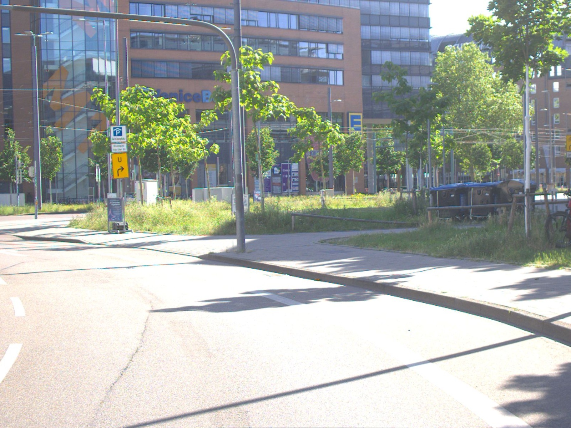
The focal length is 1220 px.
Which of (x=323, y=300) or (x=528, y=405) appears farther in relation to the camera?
(x=323, y=300)

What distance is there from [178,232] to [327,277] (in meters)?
19.5

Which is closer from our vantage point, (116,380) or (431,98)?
(116,380)

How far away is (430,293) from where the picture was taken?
1671cm

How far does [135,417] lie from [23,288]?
11.7 metres

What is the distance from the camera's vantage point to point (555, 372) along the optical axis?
10.00m

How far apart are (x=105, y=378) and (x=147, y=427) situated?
2.25 metres

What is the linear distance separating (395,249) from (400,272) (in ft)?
18.4

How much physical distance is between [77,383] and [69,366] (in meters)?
1.05

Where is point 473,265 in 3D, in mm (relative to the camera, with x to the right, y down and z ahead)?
(3144, 860, 20471)

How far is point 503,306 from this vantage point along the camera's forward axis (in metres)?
14.0

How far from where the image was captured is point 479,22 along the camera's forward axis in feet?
78.4

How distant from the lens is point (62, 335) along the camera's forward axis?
13.0 meters

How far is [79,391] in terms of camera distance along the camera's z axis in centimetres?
931

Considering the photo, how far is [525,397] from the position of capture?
8.98 metres

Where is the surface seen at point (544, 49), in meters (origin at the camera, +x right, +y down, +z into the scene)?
(4.89, -3.10, 23.06)

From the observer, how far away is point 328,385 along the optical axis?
9455mm

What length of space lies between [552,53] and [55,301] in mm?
11203

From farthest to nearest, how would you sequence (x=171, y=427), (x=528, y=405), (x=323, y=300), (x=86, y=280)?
(x=86, y=280) > (x=323, y=300) > (x=528, y=405) > (x=171, y=427)

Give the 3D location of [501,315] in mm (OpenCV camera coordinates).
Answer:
(2448, 1140, 13796)

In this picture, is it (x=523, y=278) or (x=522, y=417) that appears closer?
(x=522, y=417)

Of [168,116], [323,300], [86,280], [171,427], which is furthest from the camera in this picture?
[168,116]

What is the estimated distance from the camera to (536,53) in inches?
917
